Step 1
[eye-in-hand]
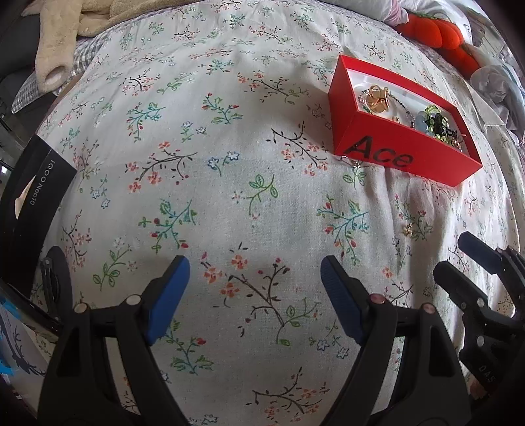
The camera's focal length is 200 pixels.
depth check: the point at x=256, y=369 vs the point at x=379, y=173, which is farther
The point at x=379, y=173 is further away.
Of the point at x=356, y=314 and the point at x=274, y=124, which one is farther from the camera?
The point at x=274, y=124 lies farther out.
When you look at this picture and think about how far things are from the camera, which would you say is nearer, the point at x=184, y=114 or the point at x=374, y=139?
The point at x=374, y=139 is closer.
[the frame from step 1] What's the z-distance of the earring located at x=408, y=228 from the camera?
I'd say 14.3 cm.
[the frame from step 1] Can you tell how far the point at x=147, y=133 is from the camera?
16.2 cm, roughly.
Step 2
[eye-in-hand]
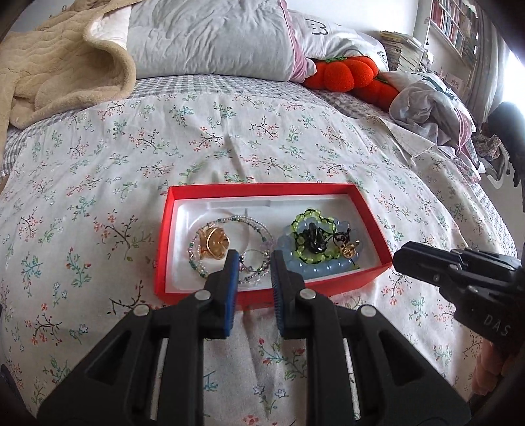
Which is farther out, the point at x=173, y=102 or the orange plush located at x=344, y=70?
The orange plush located at x=344, y=70 lies farther out.
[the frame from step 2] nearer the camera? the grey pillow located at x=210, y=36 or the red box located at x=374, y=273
The red box is nearer.
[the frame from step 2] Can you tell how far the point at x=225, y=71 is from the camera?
Looks like 54.9 cm.
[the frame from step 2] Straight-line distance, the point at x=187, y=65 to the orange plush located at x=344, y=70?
About 55.9 cm, straight-line.
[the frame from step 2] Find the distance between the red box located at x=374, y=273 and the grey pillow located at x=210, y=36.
About 68.9 cm apart.
